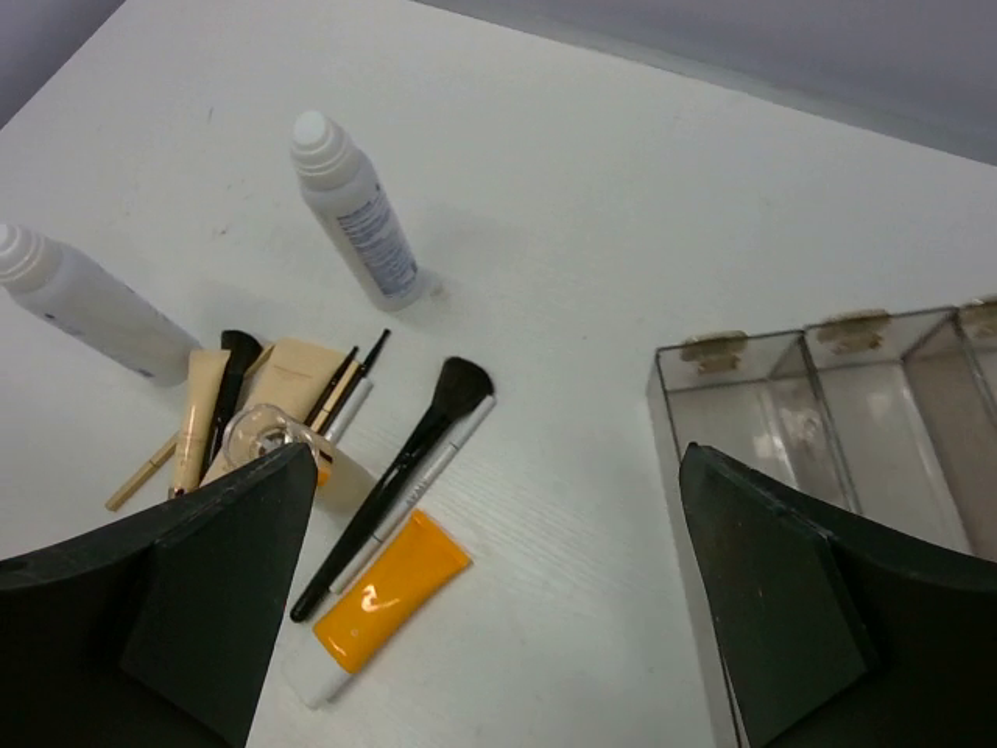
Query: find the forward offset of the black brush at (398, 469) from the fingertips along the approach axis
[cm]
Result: Estimated 12.3cm.
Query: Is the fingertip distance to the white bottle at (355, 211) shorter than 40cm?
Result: yep
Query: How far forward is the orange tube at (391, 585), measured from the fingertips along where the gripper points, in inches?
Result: Approximately 2.2in.
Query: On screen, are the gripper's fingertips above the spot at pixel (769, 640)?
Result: Yep.
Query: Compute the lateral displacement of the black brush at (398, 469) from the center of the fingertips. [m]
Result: It's 0.060m to the left.
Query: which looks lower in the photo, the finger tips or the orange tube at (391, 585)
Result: The orange tube at (391, 585) is lower in the photo.
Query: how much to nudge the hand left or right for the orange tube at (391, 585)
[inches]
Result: I'd say 2.3in to the left.
